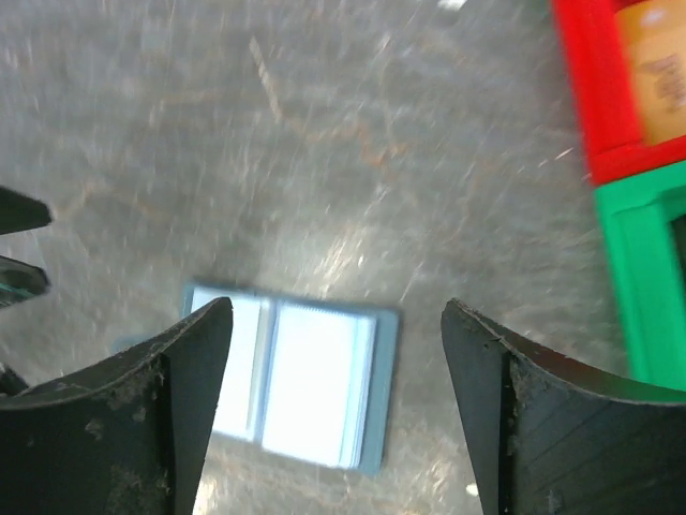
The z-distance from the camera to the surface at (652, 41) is 235 millimeters.
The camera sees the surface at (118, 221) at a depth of 333 millimeters.
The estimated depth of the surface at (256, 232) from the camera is 301 millimeters.
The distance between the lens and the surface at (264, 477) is 290 millimeters.
